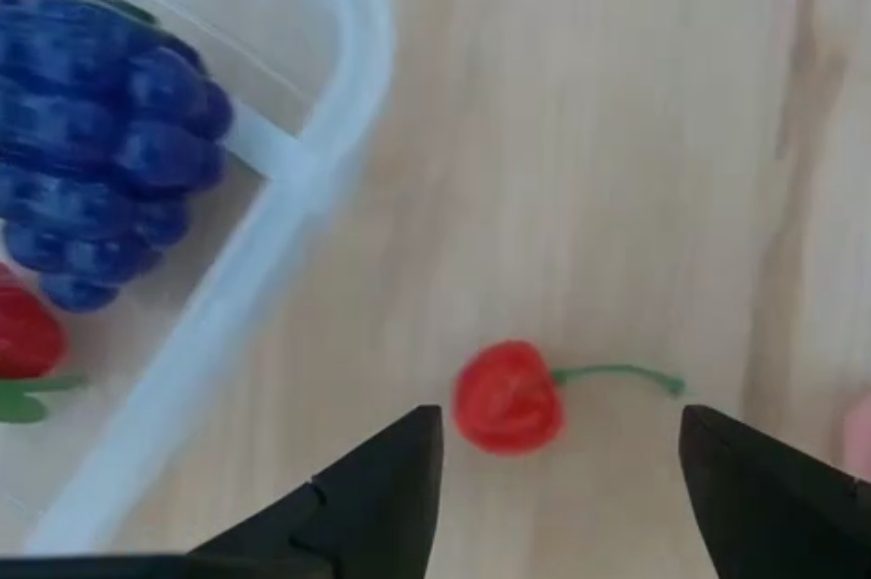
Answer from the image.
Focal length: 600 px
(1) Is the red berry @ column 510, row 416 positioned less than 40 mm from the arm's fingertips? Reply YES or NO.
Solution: YES
